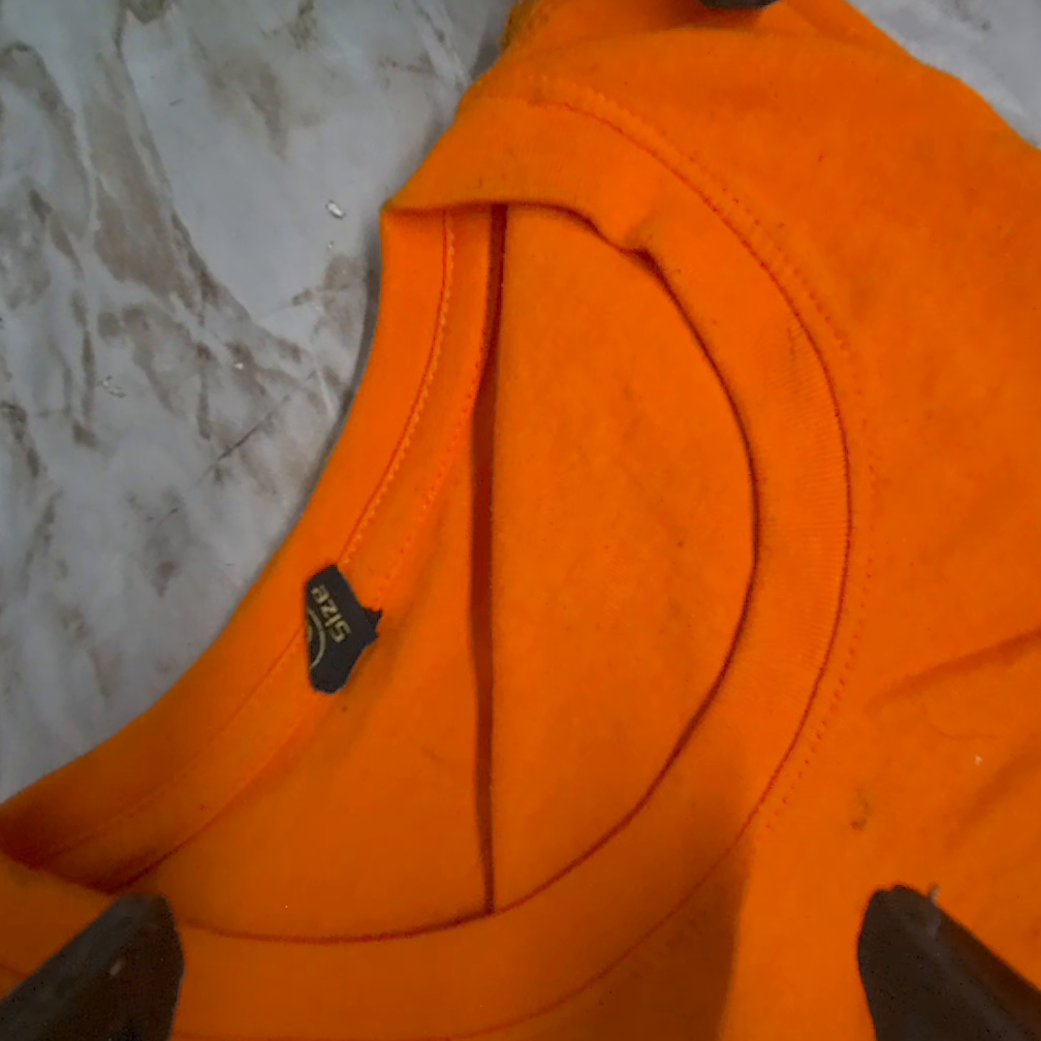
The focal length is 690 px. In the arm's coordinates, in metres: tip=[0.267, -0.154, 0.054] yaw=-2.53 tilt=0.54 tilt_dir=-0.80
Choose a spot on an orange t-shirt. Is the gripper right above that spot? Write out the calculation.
Orange t-shirt: pixel (878, 541)
Going straight down, the gripper lands at: (542, 844)
Error right in the picture: about 0.057 m
Error up in the picture: about 0.050 m
Picture right, in the arm's axes = (cos(yaw), sin(yaw)) = (cos(-2.53), sin(-2.53)) = (-0.819, -0.574)
Picture up, in the arm's axes = (-sin(yaw), cos(yaw)) = (0.574, -0.819)
Move = error right * picture right + error up * picture up = 0.057 * (-0.819, -0.574) + 0.050 * (0.574, -0.819) = (-0.018, -0.074) m
Target = tip + move = (0.267, -0.154) + (-0.018, -0.074) = (0.249, -0.228) m
Length of the move = sqrt((-0.018)^2 + (-0.074)^2) = 0.076 m
Lined up (within 0.02 m)? 0.076 >= 0.02, so no
